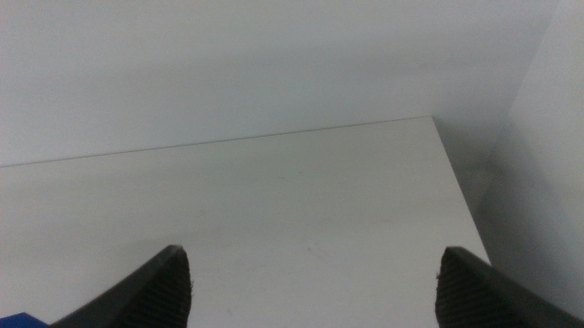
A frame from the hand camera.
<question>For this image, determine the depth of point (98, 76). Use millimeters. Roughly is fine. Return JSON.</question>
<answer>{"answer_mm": 582}</answer>
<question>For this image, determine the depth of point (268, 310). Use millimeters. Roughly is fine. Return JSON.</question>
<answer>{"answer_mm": 525}</answer>
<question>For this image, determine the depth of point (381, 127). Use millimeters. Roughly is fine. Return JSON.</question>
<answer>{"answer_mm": 689}</answer>
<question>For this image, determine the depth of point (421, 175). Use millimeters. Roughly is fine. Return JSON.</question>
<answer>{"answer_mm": 627}</answer>
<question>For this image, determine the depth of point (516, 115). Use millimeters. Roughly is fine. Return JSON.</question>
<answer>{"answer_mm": 698}</answer>
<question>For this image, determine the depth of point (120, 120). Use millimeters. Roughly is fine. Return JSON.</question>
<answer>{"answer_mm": 654}</answer>
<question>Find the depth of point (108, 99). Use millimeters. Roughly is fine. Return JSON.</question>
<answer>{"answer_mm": 617}</answer>
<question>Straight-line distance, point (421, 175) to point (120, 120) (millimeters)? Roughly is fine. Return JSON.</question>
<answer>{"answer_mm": 474}</answer>
